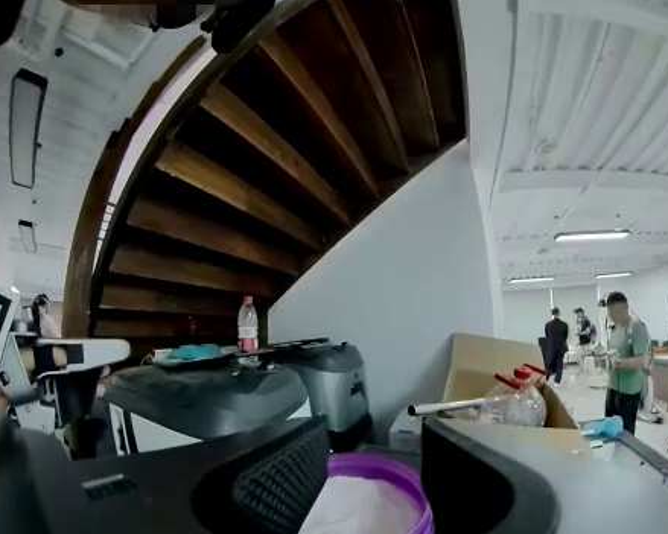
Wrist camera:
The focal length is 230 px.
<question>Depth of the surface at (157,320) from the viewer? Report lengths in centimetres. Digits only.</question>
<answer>139.6</answer>
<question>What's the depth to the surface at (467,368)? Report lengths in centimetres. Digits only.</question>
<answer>103.2</answer>
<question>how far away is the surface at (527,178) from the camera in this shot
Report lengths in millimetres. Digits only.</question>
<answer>1695</answer>
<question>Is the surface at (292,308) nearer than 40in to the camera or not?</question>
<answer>Nope.</answer>
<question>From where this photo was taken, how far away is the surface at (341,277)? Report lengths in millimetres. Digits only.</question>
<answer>1649</answer>
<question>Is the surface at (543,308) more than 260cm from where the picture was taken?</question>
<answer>Yep.</answer>
